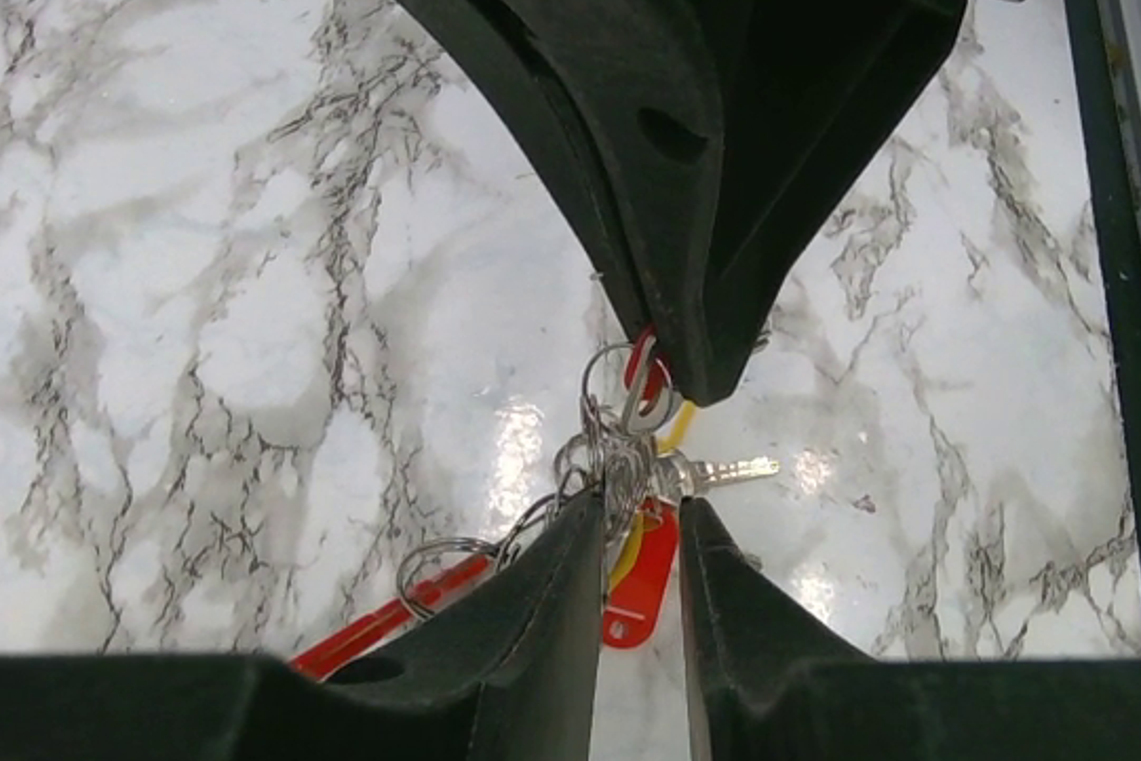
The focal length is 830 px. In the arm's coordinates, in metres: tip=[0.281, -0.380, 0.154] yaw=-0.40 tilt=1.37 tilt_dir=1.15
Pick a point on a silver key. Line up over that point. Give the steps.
Silver key: pixel (682, 477)
Going straight down, the gripper lands at: (609, 664)
Offset right in the image: about 0.024 m
Offset up in the image: about 0.064 m
Image right, in the arm's axes = (cos(yaw), sin(yaw)) = (cos(-0.40), sin(-0.40)) = (0.921, -0.389)
Image up, in the arm's axes = (-sin(yaw), cos(yaw)) = (0.389, 0.921)
Move = offset right * image right + offset up * image up = 0.024 * (0.921, -0.389) + 0.064 * (0.389, 0.921) = (0.047, 0.050) m
Target = tip + move = (0.281, -0.380) + (0.047, 0.050) = (0.328, -0.330) m
Distance to move = sqrt(0.047^2 + 0.050^2) = 0.069 m
Lined up to begin with (within 0.02 m)? 0.069 >= 0.02, so no
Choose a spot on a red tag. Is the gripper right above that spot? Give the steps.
Red tag: pixel (635, 603)
Going straight down, the gripper lands at: (609, 664)
Offset right in the image: about 0.008 m
Offset up in the image: about 0.017 m
Image right, in the arm's axes = (cos(yaw), sin(yaw)) = (cos(-0.40), sin(-0.40)) = (0.921, -0.389)
Image up, in the arm's axes = (-sin(yaw), cos(yaw)) = (0.389, 0.921)
Move = offset right * image right + offset up * image up = 0.008 * (0.921, -0.389) + 0.017 * (0.389, 0.921) = (0.014, 0.013) m
Target = tip + move = (0.281, -0.380) + (0.014, 0.013) = (0.295, -0.367) m
Distance to move = sqrt(0.014^2 + 0.013^2) = 0.019 m
Lined up (within 0.02 m)? 0.019 < 0.02, so yes
